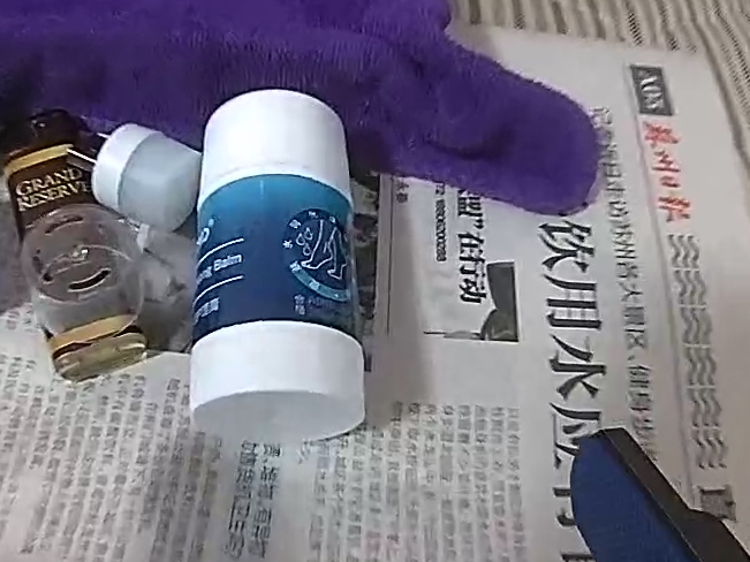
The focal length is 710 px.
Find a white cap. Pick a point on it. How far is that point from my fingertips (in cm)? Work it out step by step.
Where the fingertips would meet: at (278, 422), depth ≈ 12.9 cm
White cap: at (144, 177), depth ≈ 17.1 cm
Ahead = object depth - fingertip depth = 17.1 - 12.9 = 4.2 cm
Right of the fingertips ≈ -3.2 cm
Down from the fingertips ≈ -4.8 cm
Total distance = √(ahead² + right² + down²) = √(4.2² + (-3.2)² + (-4.8)²) = 7.1 cm
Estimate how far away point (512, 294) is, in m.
0.17
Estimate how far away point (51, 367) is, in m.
0.16
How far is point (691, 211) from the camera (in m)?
0.18
